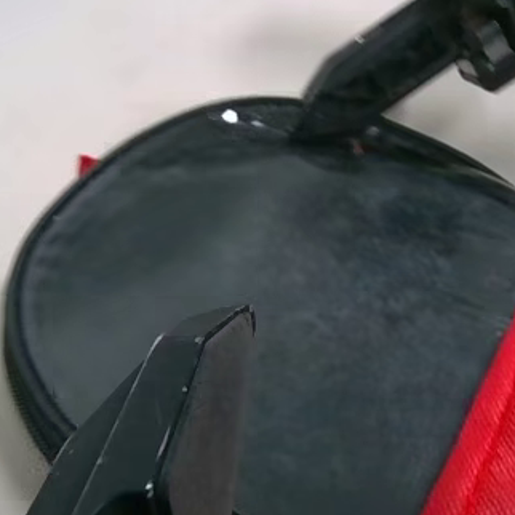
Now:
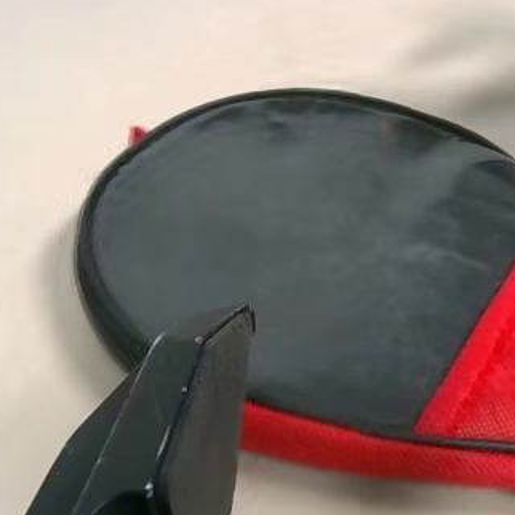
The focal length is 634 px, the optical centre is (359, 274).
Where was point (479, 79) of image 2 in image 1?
[338, 43]
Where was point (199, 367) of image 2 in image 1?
on the gripper
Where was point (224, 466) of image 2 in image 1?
on the gripper
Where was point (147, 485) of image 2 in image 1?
on the gripper
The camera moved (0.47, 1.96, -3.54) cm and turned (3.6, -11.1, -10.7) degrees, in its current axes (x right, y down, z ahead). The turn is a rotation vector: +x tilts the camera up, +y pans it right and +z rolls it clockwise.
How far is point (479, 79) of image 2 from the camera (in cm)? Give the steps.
Match in image 1: (338, 43)
Lens distortion: small
With the camera's turn undone = (338, 43) rotated by (-3.6, 11.1, 10.7) degrees = (500, 95)
Parallax in x = 500 - 479 = 21 px
Pixels from centre = 500 - 359 = 141 px
Depth = (focal length * move right - pixels from centre * move ahead) / parallax = (634 * 0.47 - 141 * (-3.54)) / 21 = (297.98 - (-499.14)) / 21 = 797.12 / 21 = 38.0 cm
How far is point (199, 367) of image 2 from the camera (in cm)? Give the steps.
Match in image 1: it moves with the camera, so can't triangulate
Estimated depth: about 7.5 cm
